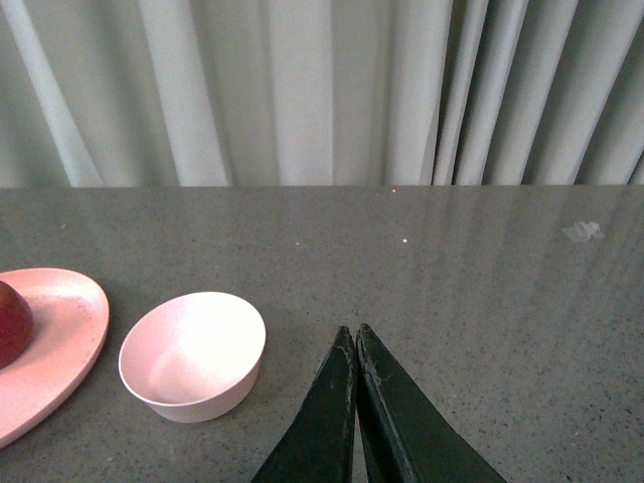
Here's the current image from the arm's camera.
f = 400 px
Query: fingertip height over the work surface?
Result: The tips are 220 millimeters up.
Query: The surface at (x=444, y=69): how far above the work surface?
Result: Its height is 197 millimeters.
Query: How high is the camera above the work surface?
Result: The camera is at 294 millimeters.
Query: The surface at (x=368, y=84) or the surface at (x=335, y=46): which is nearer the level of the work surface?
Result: It's the surface at (x=368, y=84).
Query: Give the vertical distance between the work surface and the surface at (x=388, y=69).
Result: Its height is 193 millimeters.
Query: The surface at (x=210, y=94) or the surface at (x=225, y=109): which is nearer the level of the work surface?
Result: The surface at (x=225, y=109) is lower.
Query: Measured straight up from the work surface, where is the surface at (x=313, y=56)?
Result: Its height is 212 millimeters.
